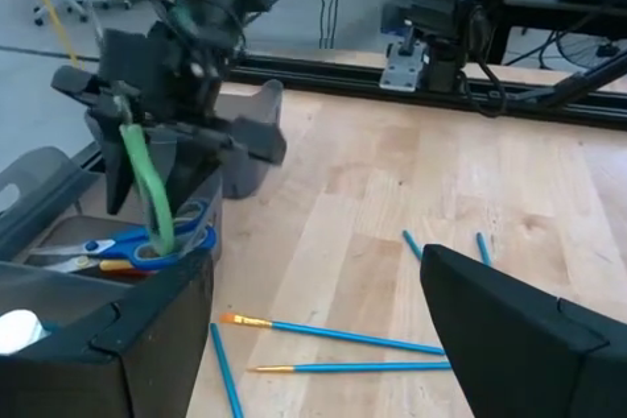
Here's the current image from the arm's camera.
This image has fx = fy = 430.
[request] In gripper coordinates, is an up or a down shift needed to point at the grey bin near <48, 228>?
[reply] To aim directly at the grey bin near <48, 228>, the end effector must shift, in its own frame, down.
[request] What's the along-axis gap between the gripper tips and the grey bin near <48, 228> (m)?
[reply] The along-axis distance from the fingertips to the grey bin near <48, 228> works out to 0.290 metres.
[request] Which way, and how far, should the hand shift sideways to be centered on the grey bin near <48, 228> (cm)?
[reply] Centering the tool tip on the grey bin near <48, 228> calls for a sideways translation of 24.0 centimetres left.
